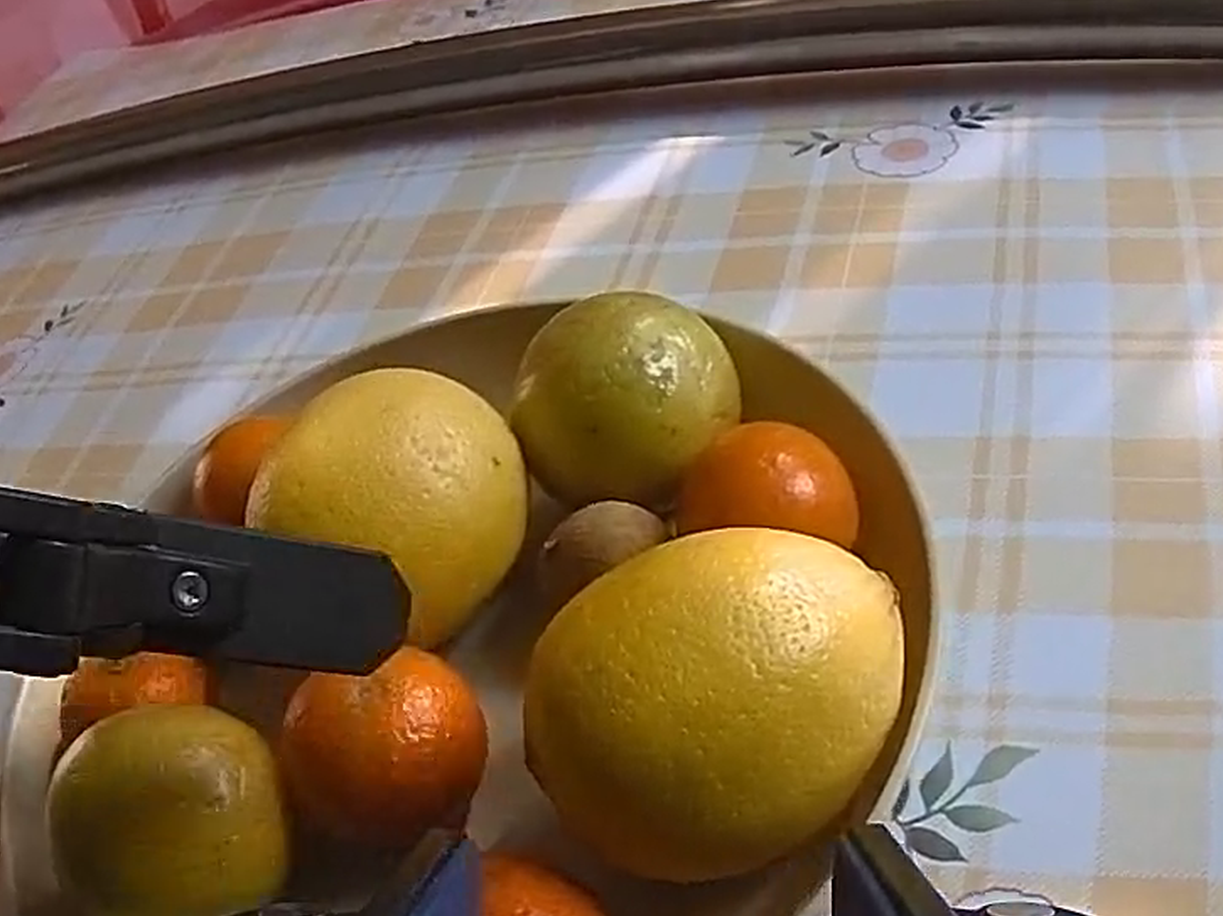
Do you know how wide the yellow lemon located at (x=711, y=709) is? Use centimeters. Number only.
5.8

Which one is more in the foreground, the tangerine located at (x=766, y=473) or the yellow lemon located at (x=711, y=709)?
yellow lemon

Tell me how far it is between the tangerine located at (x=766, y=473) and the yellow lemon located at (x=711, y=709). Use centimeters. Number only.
6.4

